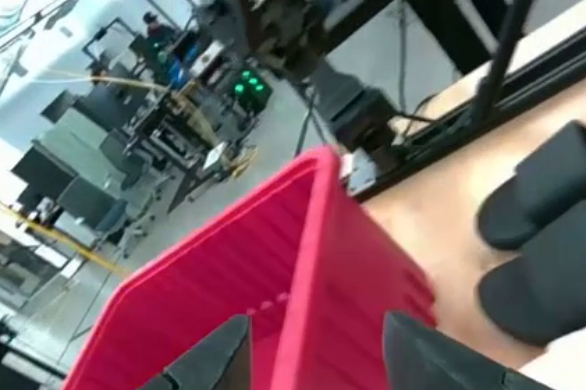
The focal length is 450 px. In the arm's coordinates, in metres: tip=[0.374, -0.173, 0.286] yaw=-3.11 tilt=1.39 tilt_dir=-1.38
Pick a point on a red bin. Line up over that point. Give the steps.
Red bin: at (297, 314)
Spot straight below the gripper: below the image
Error right in the image ≈ -0.074 m
Error up in the image ≈ 0.135 m
Image right, in the arm's axes = (cos(yaw), sin(yaw)) = (cos(-3.11), sin(-3.11)) = (-1.000, -0.032)
Image up, in the arm's axes = (-sin(yaw), cos(yaw)) = (0.032, -1.000)
Move = error right × image right + error up × image up = -0.074 × (-1.000, -0.032) + 0.135 × (0.032, -1.000) = (0.078, -0.133) m
New position = tip + move = (0.374, -0.173) + (0.078, -0.133) = (0.452, -0.306) m
Length of the move = √(0.078² + (-0.133)²) = 0.154 m
Lined up already (within 0.02 m)? 0.154 ≥ 0.02, so no
